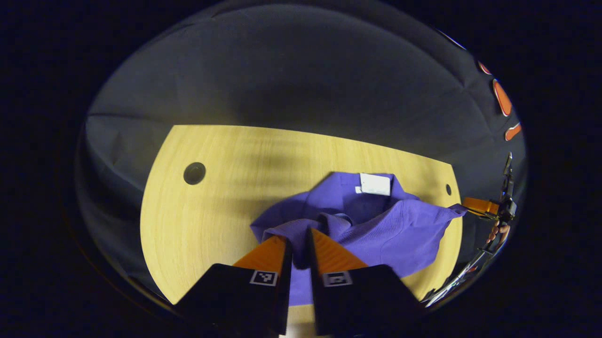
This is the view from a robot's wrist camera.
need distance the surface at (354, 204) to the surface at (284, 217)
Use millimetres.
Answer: 135
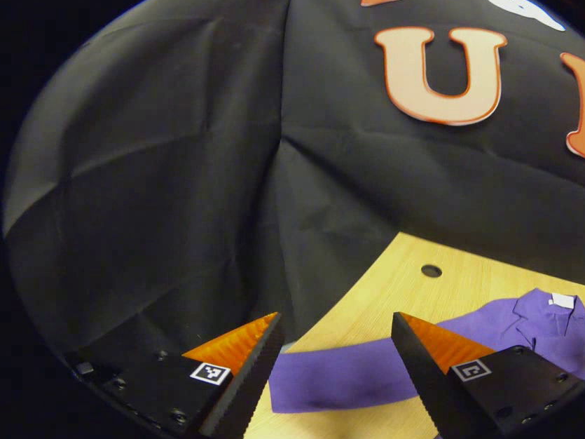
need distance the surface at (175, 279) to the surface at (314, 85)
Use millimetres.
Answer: 785
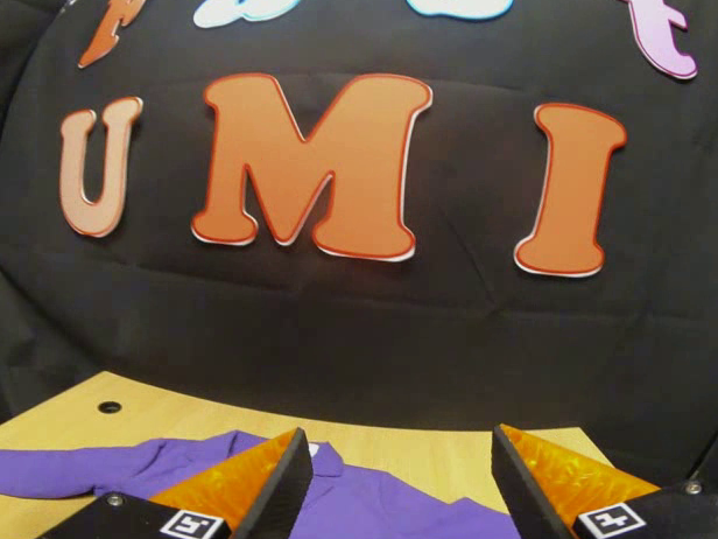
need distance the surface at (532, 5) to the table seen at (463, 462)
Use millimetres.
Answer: 887
